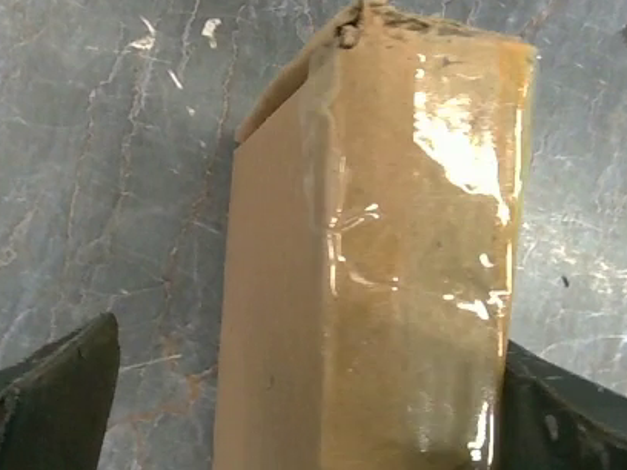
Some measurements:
what is distance between the spot at <474, 284> and the spot at <122, 420>
1) 119 mm
2) 167 mm
3) 84 mm
4) 236 mm
2
Find the depth of the spot at <82, 466>.
1) 120 mm
2) 56 mm
1
Give me the range from the camera to the spot at <122, 420>.
1) 134 mm
2) 82 mm
3) 220 mm
4) 50 mm
3
Which of the spot at <593, 80> and the spot at <474, 284> is at the front, depth-wise?
1) the spot at <593, 80>
2) the spot at <474, 284>
2
Work out which of the spot at <371, 33> and the spot at <612, 80> is closer to the camera.
1) the spot at <612, 80>
2) the spot at <371, 33>
2
what depth is the spot at <103, 304> at
1) 22 mm
2) 102 mm
3) 220 mm
4) 47 mm
3
What's the length of the vector from the spot at <103, 304> to the spot at <612, 80>?
1) 116 mm
2) 212 mm
2
